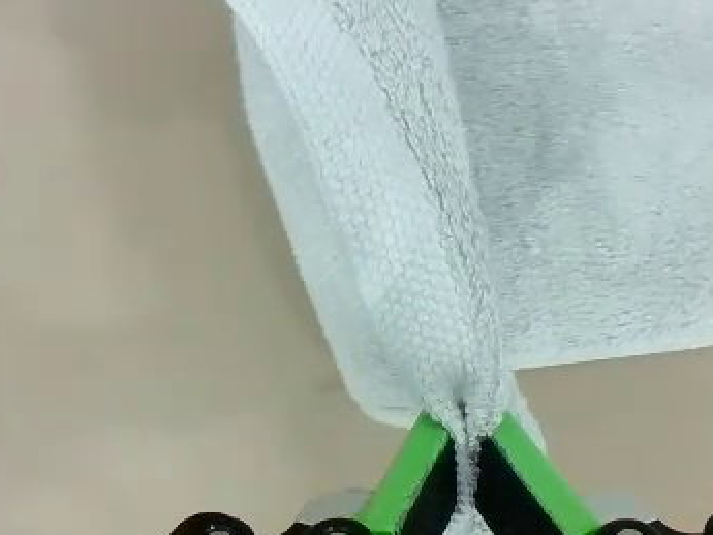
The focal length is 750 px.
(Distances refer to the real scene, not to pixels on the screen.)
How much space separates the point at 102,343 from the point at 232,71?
117 millimetres

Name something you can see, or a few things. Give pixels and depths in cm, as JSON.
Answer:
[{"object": "white towel", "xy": [643, 42], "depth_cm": 22.2}]

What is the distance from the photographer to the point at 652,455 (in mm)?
287

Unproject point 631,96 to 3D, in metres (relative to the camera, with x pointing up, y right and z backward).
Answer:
(0.057, 0.089, -0.229)

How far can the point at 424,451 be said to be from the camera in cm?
12.9

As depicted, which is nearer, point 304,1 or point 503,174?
point 304,1

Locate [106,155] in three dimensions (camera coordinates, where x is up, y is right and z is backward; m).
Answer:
(0.038, -0.087, -0.247)

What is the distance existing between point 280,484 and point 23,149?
0.165 m

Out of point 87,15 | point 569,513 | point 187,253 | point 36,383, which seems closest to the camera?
point 569,513

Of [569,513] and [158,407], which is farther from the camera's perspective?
[158,407]

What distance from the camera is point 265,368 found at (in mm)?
276

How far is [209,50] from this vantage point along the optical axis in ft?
0.758

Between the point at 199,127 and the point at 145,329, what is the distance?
80mm

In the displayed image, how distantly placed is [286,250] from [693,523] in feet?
0.720

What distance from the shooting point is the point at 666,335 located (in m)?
0.264

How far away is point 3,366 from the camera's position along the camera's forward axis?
28.3cm

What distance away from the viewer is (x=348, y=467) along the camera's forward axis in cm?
29.3

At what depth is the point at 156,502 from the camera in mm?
307
